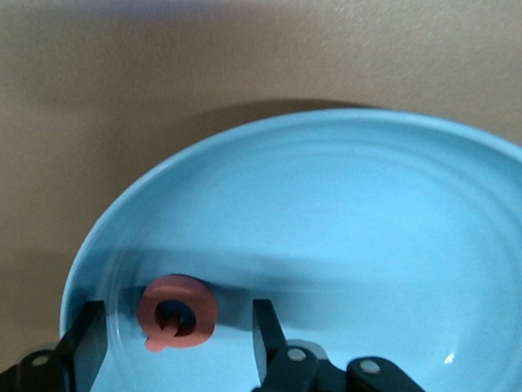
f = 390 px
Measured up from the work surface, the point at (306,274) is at 0.000 m.
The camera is 0.132 m above the work surface.
